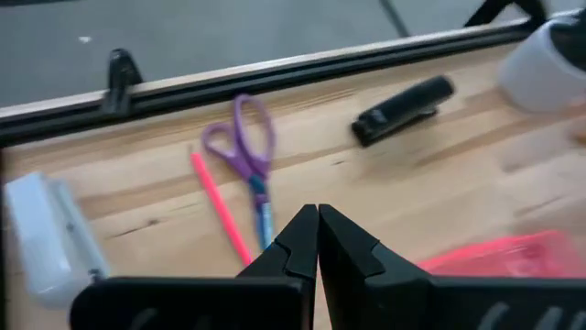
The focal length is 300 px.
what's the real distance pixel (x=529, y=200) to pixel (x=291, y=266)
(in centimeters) 40.9
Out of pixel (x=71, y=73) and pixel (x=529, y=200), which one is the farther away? pixel (x=71, y=73)
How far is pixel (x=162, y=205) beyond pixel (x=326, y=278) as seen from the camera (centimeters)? 20.5
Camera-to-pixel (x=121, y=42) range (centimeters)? 138.8
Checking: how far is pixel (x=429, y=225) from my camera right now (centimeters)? 32.4
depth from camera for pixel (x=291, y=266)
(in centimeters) 6.1
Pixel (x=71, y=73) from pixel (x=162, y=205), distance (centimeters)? 138.2
